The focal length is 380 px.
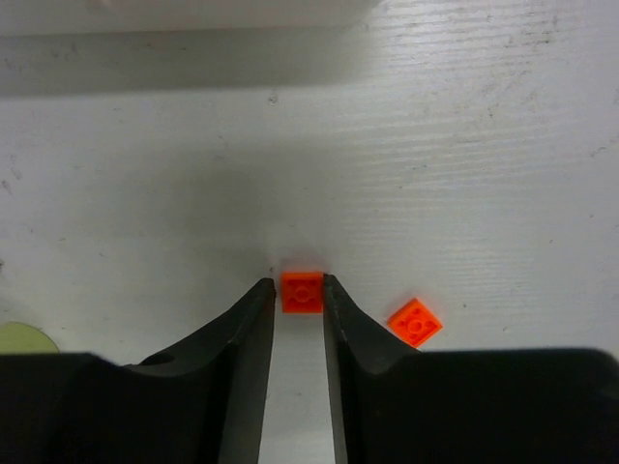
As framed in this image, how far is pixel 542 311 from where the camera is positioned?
15.6 centimetres

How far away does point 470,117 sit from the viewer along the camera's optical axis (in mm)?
133

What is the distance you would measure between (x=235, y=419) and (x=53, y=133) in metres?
0.12

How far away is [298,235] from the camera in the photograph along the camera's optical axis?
147 millimetres

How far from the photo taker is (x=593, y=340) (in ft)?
0.53

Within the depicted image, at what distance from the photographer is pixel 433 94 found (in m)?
0.13

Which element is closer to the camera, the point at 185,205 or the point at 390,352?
the point at 390,352

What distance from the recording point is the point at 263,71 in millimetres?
129

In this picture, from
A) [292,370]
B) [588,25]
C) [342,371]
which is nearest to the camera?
[342,371]

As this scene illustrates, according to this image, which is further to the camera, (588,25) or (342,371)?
(588,25)

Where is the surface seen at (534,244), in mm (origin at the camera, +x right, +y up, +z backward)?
(87, -4, -147)

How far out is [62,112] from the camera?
133 millimetres

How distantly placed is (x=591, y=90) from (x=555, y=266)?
0.07 m

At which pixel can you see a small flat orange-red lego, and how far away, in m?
(302,292), 0.150 m

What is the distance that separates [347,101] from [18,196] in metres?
0.13

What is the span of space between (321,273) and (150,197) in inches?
2.79

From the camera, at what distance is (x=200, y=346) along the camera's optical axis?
3.20 inches

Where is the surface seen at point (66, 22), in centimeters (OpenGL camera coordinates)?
(-8.0, 6.9, -12.3)
